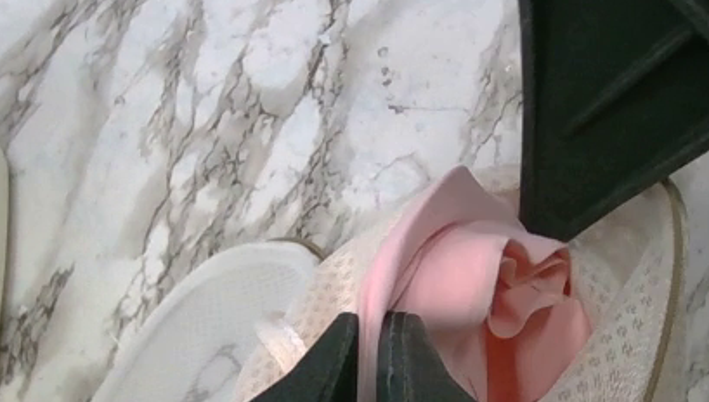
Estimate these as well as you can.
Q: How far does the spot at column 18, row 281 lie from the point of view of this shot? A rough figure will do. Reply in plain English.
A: The camera is 0.44 m from the spot at column 18, row 281.
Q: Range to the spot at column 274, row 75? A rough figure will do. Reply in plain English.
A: About 0.42 m from the camera.
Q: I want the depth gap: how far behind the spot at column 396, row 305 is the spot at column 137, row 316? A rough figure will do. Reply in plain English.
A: About 0.24 m further away.
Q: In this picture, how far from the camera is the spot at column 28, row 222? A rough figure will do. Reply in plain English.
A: It's 0.45 m away.
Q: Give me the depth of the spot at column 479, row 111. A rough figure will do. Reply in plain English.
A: The camera is 0.36 m from the spot at column 479, row 111.
